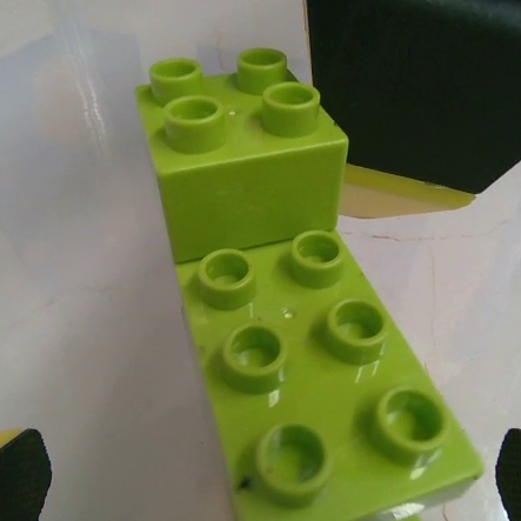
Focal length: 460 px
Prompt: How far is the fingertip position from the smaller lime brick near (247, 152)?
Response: 5.9 cm

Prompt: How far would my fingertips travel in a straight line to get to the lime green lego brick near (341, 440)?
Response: 2.9 cm

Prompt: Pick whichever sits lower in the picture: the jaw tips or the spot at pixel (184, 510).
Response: the spot at pixel (184, 510)

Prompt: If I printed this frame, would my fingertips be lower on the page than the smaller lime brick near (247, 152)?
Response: yes

